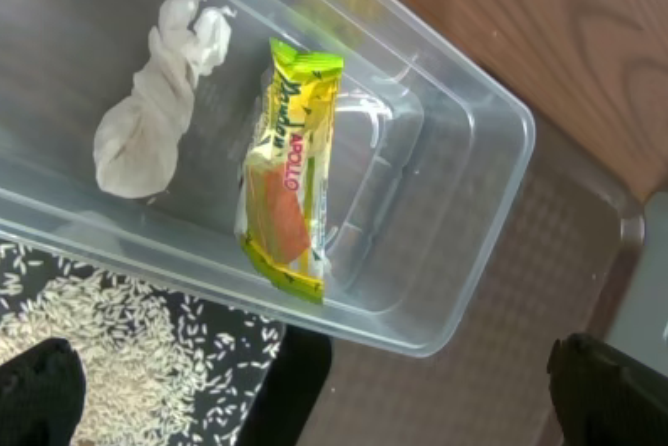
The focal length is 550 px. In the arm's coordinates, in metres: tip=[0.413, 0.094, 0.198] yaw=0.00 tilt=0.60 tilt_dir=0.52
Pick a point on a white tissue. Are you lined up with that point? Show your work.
White tissue: pixel (142, 130)
Going straight down, the gripper lands at: (109, 188)
Offset right in the picture ≈ 0.015 m
Offset up in the picture ≈ 0.025 m
Picture right, in the arm's axes = (cos(yaw), sin(yaw)) = (cos(0.00), sin(0.00)) = (1.000, 0.000)
Picture up, in the arm's axes = (-sin(yaw), cos(yaw)) = (0.000, 1.000)
Move = offset right · picture right + offset up · picture up = 0.015 · (1.000, 0.000) + 0.025 · (0.000, 1.000) = (0.015, 0.025) m
Target = tip + move = (0.413, 0.094) + (0.015, 0.025) = (0.428, 0.119) m
Distance to move = √(0.015² + 0.025²) = 0.029 m
Lined up (within 0.02 m)? 0.029 ≥ 0.02, so no
